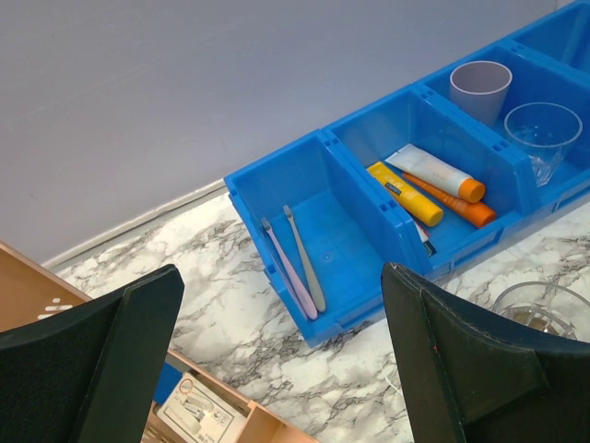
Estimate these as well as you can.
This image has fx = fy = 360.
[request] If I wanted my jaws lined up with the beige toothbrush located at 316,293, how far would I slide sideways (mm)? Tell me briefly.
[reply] Maybe 32 mm to the right.
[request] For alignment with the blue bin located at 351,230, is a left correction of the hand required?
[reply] No
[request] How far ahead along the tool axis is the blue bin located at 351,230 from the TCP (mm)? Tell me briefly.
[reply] 250 mm ahead.
